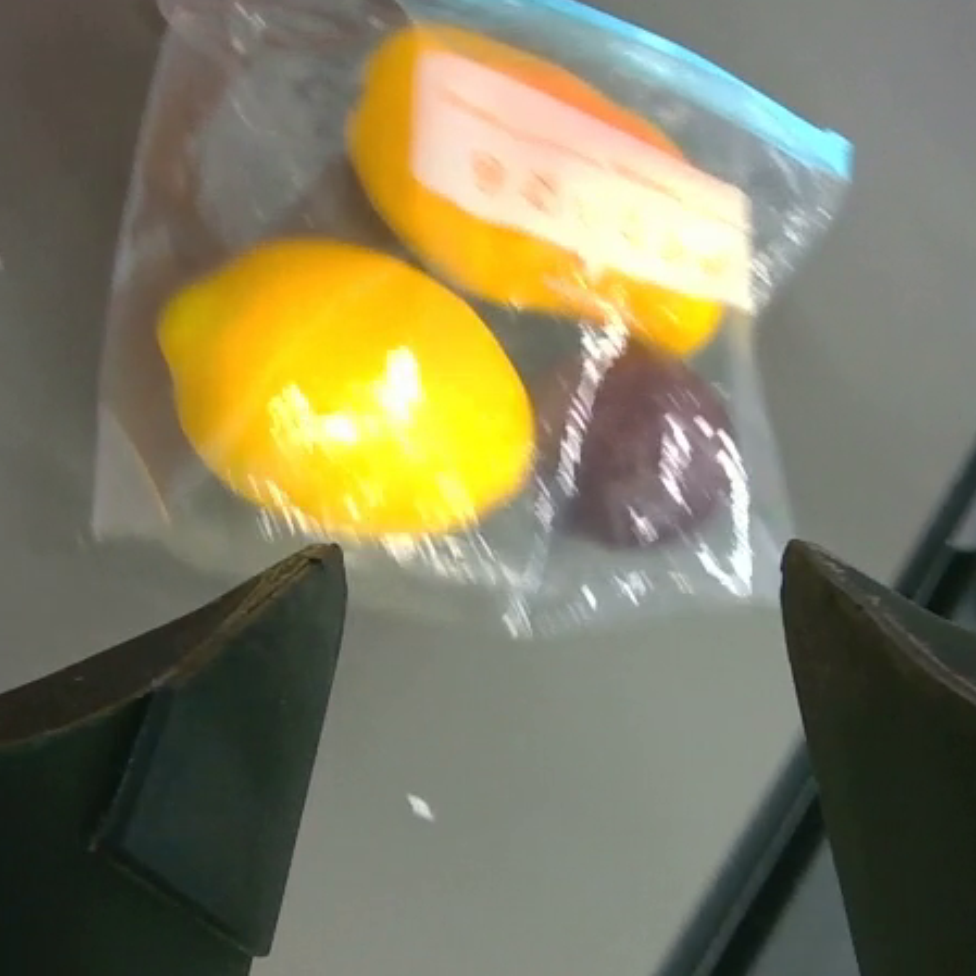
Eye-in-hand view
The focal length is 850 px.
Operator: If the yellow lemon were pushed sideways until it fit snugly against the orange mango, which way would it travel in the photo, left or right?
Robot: right
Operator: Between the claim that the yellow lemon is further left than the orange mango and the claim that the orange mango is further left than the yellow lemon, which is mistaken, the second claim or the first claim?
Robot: the second claim
